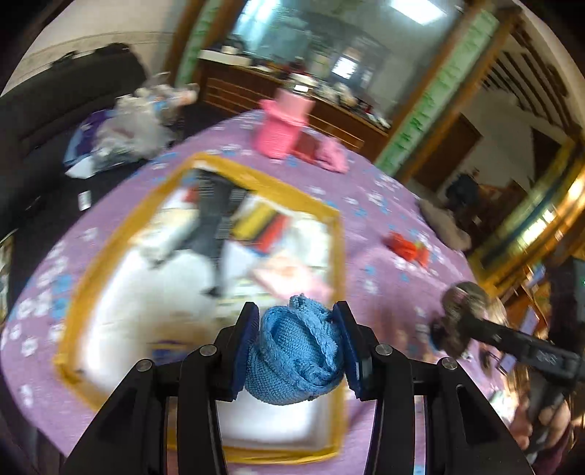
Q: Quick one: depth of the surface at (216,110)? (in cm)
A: 113.7 cm
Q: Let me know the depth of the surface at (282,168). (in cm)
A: 48.8 cm
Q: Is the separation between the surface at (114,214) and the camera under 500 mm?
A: yes
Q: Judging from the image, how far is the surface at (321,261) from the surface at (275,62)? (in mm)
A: 1386 mm
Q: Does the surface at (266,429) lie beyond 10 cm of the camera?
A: yes
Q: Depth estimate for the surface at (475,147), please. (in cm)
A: 341.5 cm
